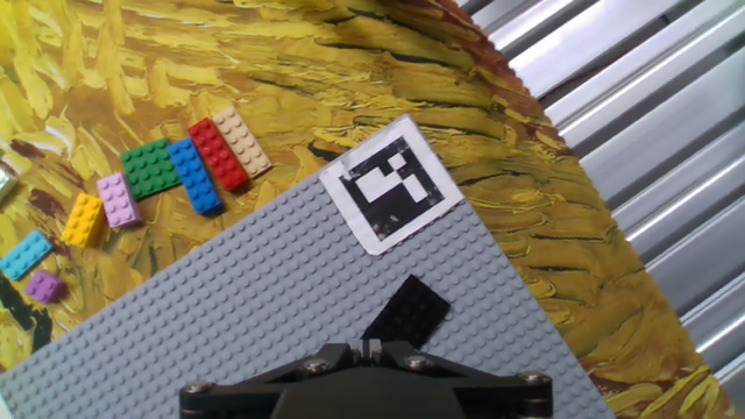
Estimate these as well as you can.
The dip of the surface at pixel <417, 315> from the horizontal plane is 1 deg.
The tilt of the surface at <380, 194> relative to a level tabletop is 1 deg.
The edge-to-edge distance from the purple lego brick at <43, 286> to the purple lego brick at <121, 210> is 0.05 m.
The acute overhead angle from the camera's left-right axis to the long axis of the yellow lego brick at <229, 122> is 57 deg.
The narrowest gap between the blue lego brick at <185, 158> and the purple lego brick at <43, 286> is 0.09 m.
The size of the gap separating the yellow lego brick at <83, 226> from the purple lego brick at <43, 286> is 0.02 m.
